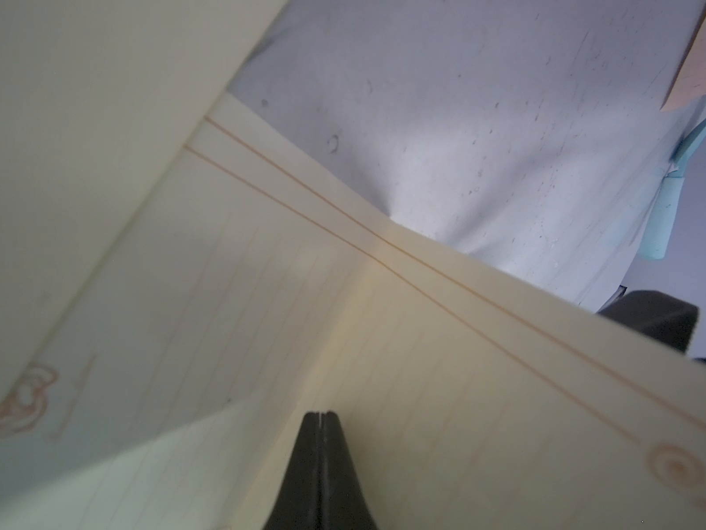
pixel 563,205 range from camera - 0.22 m.
distance from pixel 563,205 to pixel 131,465 - 0.27 m.
pixel 260,187 z distance from camera - 0.07 m.
pixel 131,465 camera range - 0.08 m.
farther target (pixel 169,433, pixel 633,141) - Pixel 633,141.
far object pixel 212,350 vs pixel 506,28 - Pixel 506,28.
pixel 633,141–pixel 169,433 distance - 0.37 m.
dist pixel 212,350 to pixel 260,187 - 0.05 m.
